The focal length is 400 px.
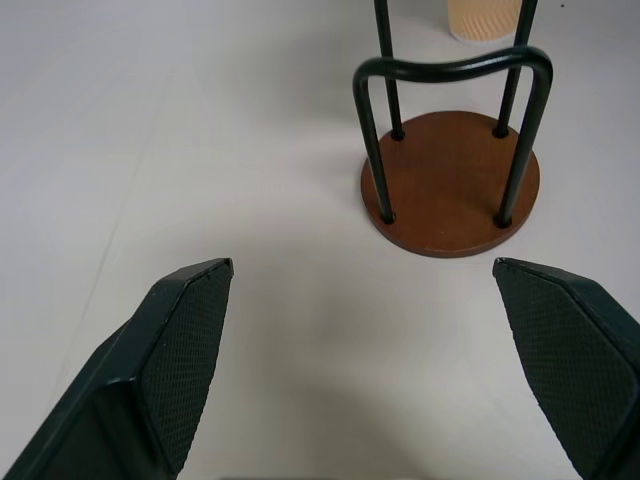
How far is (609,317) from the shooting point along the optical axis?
66 millimetres

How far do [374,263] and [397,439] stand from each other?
9.6 cm

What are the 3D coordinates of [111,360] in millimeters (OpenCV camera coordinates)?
(-32, 18, 60)

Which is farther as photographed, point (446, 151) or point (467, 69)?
point (446, 151)

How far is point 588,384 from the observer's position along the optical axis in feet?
0.218

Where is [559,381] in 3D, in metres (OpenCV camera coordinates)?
(0.046, 0.027, 0.075)

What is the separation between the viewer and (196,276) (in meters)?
0.082

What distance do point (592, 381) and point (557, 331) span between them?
1.2 centimetres

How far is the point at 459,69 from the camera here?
12.2cm

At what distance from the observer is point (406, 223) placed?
0.235 m

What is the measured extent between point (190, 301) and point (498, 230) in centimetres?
19.2

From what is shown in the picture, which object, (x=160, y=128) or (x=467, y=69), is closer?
(x=467, y=69)

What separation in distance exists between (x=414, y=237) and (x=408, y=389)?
0.279ft

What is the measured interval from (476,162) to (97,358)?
0.232 metres

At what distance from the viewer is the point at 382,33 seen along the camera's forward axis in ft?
0.650

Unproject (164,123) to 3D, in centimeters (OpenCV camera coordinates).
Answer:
(-13.4, -10.2, 33.9)

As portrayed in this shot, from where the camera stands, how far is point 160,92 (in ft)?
1.175

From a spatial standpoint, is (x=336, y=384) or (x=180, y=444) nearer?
(x=180, y=444)

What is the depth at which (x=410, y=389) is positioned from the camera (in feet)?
0.625

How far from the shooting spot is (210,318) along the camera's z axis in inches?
3.43

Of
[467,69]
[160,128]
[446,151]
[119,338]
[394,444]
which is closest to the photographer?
[119,338]

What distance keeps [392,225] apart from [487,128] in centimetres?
9.0

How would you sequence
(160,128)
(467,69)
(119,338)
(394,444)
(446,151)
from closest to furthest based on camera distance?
(119,338) → (467,69) → (394,444) → (446,151) → (160,128)
